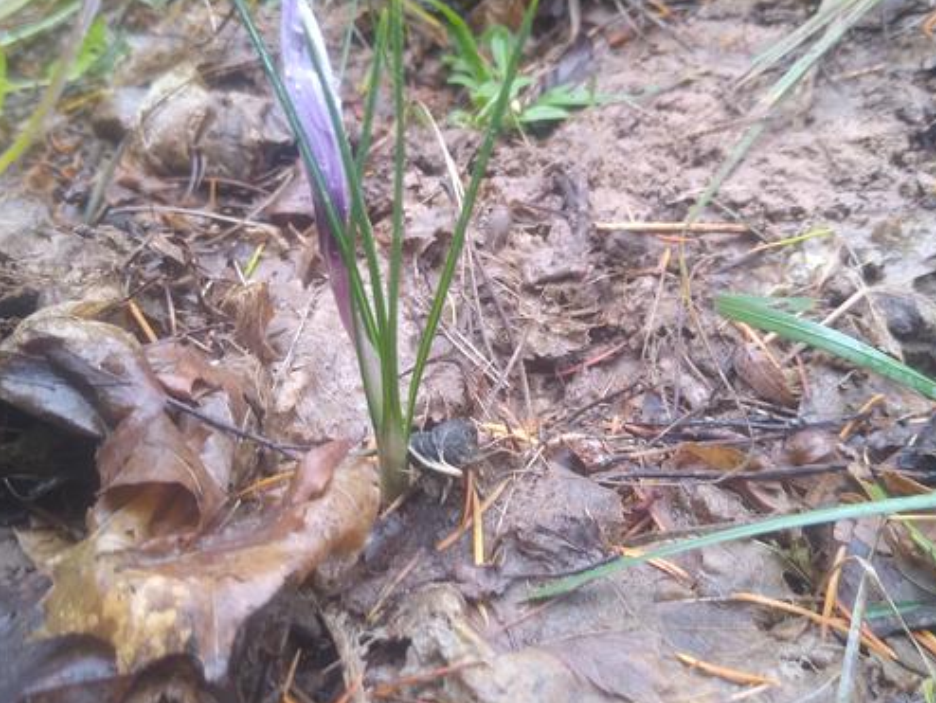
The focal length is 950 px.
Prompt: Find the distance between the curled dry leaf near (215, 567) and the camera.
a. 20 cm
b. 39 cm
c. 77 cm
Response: a

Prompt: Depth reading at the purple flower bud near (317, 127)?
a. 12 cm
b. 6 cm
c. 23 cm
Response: c

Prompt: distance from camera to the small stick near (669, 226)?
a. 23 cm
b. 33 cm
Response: b

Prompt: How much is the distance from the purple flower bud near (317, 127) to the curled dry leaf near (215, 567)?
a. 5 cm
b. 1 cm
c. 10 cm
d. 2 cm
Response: c

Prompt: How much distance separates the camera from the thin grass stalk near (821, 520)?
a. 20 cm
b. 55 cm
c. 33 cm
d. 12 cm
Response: a

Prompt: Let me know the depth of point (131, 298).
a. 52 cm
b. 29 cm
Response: b

